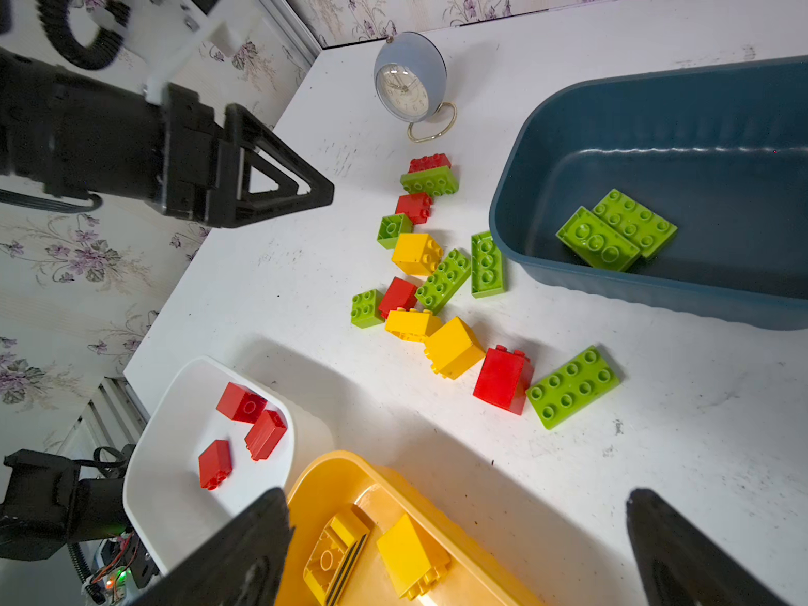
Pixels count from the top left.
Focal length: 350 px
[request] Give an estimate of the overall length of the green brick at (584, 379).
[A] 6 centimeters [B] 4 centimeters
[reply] [A] 6 centimeters
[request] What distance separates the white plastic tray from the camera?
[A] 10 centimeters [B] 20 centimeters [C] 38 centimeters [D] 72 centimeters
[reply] [C] 38 centimeters
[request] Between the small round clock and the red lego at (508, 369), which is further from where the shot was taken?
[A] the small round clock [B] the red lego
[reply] [A] the small round clock
